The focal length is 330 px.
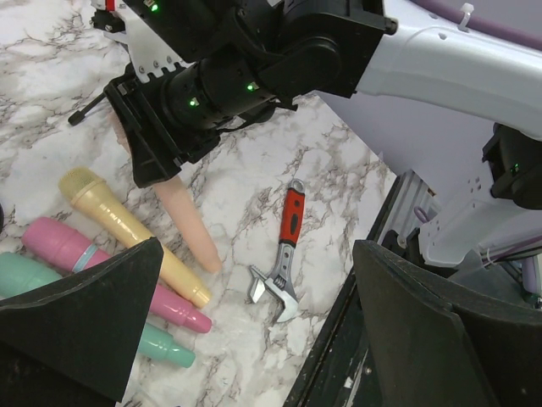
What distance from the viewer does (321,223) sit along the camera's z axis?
611 mm

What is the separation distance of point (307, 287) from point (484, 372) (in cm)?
49.3

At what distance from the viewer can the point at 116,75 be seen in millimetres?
522

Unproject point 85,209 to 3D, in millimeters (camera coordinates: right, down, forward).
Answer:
(-223, 2, 393)

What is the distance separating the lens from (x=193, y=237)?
417 millimetres

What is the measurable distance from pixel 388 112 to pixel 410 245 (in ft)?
1.101

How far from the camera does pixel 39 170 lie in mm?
414

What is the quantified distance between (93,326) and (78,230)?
370 mm

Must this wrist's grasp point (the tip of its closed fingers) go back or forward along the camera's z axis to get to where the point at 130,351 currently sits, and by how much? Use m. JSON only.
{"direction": "back", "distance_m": 0.032}

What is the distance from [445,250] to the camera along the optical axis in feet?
1.531

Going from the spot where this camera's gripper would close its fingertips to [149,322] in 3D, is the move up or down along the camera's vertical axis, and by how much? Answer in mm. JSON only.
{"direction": "down", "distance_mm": 124}

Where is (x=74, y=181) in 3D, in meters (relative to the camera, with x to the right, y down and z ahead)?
(-0.234, -0.031, 0.388)

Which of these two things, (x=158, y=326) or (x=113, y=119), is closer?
(x=113, y=119)

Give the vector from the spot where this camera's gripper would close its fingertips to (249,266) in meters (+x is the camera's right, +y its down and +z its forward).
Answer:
(-0.030, 0.071, 0.355)

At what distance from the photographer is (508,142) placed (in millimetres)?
326

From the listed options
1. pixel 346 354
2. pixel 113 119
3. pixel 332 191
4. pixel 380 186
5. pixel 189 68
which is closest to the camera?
pixel 189 68

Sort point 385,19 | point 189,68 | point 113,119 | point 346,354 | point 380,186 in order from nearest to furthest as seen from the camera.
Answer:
point 385,19, point 189,68, point 113,119, point 346,354, point 380,186

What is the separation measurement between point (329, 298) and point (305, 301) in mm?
49

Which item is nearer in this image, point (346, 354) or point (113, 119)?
point (113, 119)

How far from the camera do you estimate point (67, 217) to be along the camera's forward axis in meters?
0.409

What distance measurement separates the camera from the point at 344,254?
0.611 meters

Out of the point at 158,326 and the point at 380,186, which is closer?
the point at 158,326

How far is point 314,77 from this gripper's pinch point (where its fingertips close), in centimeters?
13.8

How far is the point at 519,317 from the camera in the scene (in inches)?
2.55

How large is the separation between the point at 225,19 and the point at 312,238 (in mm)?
420

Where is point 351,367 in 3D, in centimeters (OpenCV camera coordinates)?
(12.5, 25.4, 52.4)

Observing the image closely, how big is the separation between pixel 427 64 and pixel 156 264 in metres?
0.217
